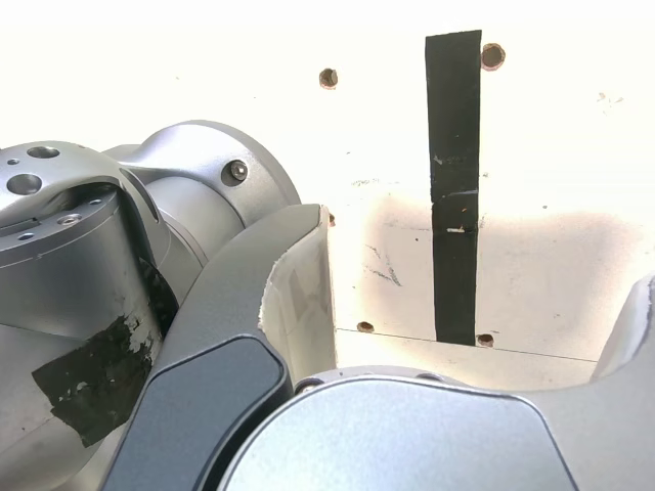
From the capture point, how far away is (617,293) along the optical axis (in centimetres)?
17.1

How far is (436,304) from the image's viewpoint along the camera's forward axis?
0.676ft

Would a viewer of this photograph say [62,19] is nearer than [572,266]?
No

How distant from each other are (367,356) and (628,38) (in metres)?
0.190

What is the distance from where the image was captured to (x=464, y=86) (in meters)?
0.153

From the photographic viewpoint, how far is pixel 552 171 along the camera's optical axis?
15.7 cm

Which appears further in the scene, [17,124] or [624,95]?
[17,124]

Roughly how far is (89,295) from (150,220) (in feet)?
0.108

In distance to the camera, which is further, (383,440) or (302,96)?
(302,96)

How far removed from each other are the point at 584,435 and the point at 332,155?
0.496ft

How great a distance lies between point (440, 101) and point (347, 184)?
55 mm

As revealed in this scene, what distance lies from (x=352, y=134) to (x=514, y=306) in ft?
0.368

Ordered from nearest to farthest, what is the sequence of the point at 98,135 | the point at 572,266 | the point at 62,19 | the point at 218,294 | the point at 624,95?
the point at 218,294 < the point at 624,95 < the point at 572,266 < the point at 62,19 < the point at 98,135

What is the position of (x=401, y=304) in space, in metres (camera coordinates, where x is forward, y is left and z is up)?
(0.213, -0.041, -0.031)

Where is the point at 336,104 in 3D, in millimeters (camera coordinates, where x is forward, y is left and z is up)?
(173, -5, 61)

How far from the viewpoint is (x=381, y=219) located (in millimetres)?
192

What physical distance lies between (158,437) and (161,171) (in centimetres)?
15.4

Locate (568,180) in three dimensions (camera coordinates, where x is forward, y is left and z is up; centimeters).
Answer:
(15.7, -9.6, 2.6)

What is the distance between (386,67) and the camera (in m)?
0.159

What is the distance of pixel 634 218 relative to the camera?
15.5 cm

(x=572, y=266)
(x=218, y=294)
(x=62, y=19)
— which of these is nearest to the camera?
(x=218, y=294)

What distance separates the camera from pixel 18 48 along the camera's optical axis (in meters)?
0.212

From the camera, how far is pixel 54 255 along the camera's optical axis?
0.097m
